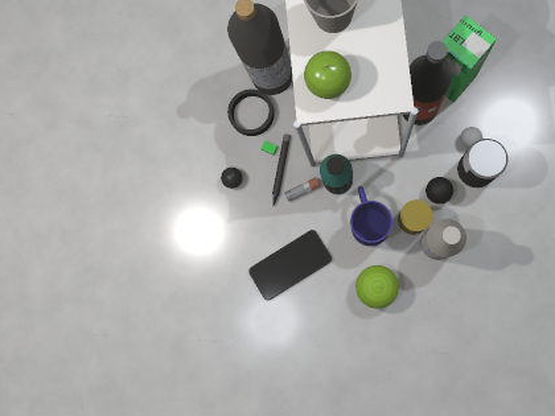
the box near (x=465, y=54) distance from lens - 1.03 meters
depth of the bottle near (x=430, y=82) - 1.01 meters
estimated depth of the marker near (x=280, y=167) - 1.23 meters
